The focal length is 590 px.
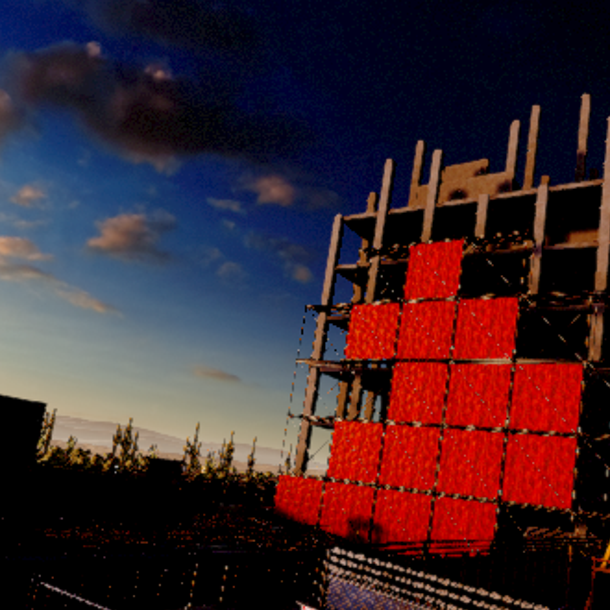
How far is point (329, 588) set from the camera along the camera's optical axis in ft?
27.7

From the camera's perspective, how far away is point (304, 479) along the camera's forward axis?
38.8 m

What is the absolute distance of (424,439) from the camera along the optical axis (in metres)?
34.2

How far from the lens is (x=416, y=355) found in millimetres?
36492

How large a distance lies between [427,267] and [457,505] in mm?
15275

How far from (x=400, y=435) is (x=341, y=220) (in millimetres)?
18684

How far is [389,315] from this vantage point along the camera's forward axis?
127 ft

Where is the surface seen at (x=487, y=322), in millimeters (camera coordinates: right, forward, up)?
(11048, 34213, -1104)

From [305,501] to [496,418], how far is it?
46.3 ft

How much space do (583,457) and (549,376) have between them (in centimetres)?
489

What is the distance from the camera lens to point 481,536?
30029 millimetres

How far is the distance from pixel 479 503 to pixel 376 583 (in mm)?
25872

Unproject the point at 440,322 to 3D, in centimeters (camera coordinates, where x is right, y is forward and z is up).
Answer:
(870, 3621, -119)

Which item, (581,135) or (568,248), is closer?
(568,248)

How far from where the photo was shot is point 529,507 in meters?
31.0

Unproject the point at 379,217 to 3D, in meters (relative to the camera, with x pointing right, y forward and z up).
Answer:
(5.93, 44.62, 6.21)

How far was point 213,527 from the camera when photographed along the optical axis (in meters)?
30.9

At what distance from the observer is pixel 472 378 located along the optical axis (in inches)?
1323

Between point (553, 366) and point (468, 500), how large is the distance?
29.0ft
